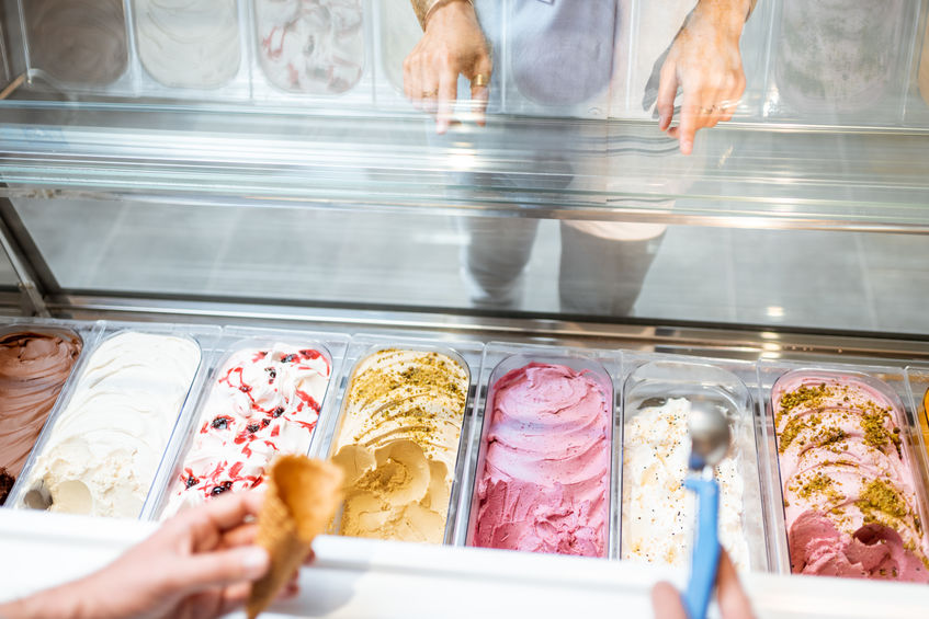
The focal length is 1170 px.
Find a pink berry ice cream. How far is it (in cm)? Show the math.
Pixel: (546, 463)
Edge pixels: (540, 551), (553, 365)
Apparent span = sqrt((553 - 540)^2 + (551 - 365)^2) = 186 px
Actual span ≈ 22.9 cm
Distance from the camera = focal length * actual span / apparent span = 1170 * 22.9 / 186 = 144.0 cm
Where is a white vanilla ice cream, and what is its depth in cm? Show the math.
Pixel: (115, 425)
Edge pixels: (65, 511), (168, 335)
Apparent span = sqrt((168 - 65)^2 + (511 - 335)^2) = 204 px
Actual span ≈ 25.6 cm
Distance from the camera = focal length * actual span / apparent span = 1170 * 25.6 / 204 = 146.8 cm
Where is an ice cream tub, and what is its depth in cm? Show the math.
Pixel: (669, 458)
Edge pixels: (676, 357), (689, 563)
Apparent span = sqrt((689 - 676)^2 + (563 - 357)^2) = 206 px
Actual span ≈ 25.3 cm
Distance from the camera = focal length * actual span / apparent span = 1170 * 25.3 / 206 = 143.7 cm
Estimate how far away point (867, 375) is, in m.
1.47
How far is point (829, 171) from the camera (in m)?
1.22
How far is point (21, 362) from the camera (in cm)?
153.6
